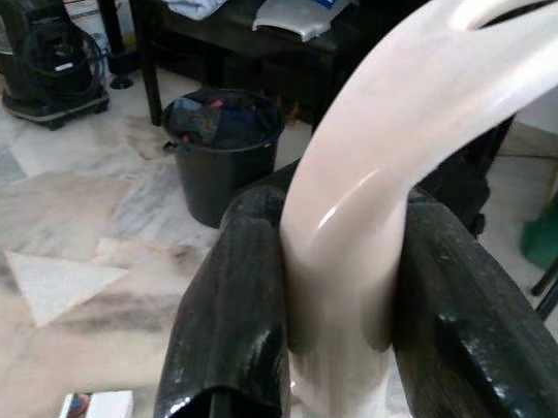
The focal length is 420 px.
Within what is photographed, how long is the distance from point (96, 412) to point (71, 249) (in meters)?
0.425

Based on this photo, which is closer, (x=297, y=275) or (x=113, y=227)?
(x=297, y=275)

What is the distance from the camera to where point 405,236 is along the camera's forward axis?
0.227ft

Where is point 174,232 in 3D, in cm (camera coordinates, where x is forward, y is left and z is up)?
(107.6, 26.7, -5.9)

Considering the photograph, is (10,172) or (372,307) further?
(10,172)

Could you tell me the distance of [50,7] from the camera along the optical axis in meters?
1.223

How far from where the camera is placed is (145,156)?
1.299m

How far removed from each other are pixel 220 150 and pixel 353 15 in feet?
1.409

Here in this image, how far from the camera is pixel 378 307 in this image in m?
0.068

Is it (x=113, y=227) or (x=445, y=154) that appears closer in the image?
(x=445, y=154)

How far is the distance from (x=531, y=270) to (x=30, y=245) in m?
1.236

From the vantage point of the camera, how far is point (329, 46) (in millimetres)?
873

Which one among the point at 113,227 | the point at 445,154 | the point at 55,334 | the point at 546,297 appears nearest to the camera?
the point at 445,154

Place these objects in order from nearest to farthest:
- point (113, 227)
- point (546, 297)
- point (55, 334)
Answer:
point (546, 297)
point (55, 334)
point (113, 227)

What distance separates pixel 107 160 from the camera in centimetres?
127.6

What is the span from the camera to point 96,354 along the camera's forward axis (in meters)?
0.842

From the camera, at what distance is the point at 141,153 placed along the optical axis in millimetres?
1307

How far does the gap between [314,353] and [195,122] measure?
925 millimetres

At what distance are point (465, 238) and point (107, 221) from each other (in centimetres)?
113.2

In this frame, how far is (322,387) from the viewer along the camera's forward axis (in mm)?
84

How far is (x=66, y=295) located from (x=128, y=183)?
1.271 feet

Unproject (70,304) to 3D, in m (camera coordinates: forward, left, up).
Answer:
(0.916, 0.454, -0.210)

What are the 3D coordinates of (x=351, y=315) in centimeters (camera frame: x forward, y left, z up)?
(6.8, -1.2, -1.7)
